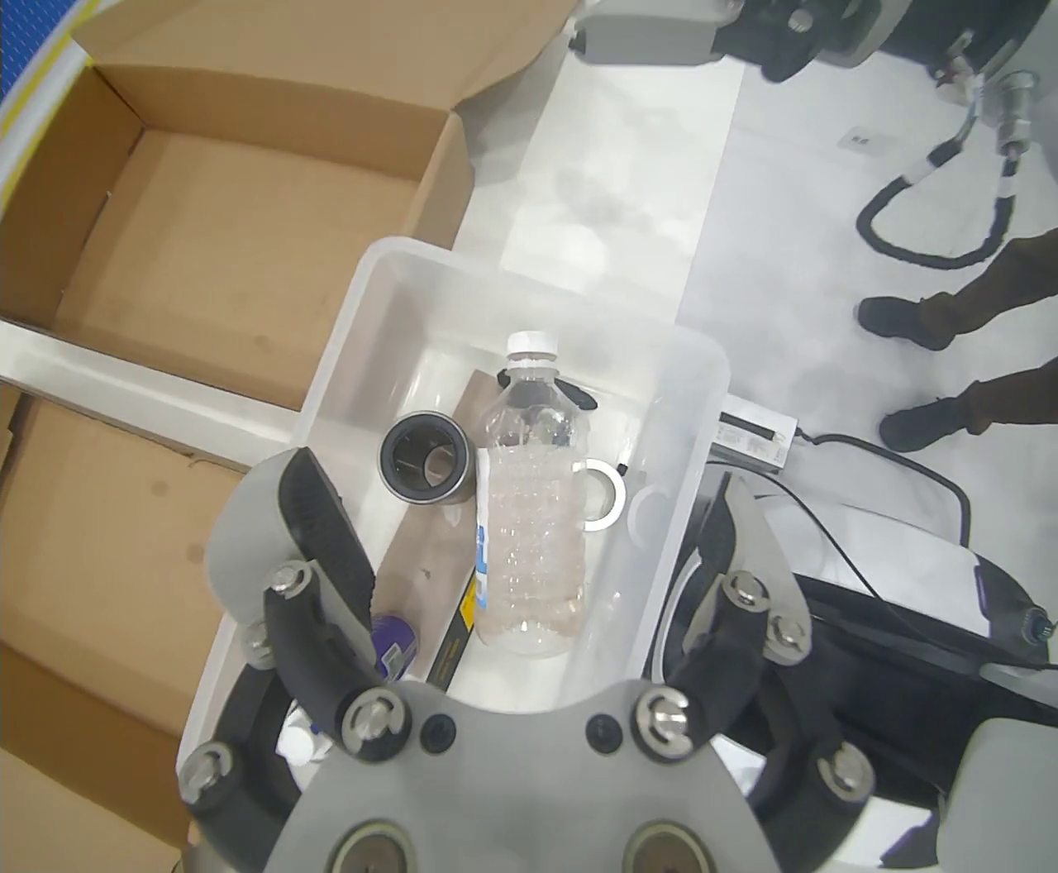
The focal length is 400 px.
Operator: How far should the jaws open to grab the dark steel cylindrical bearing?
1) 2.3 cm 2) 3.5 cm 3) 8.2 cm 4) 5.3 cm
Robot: 4
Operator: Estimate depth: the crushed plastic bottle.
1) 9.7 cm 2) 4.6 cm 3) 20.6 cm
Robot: 3
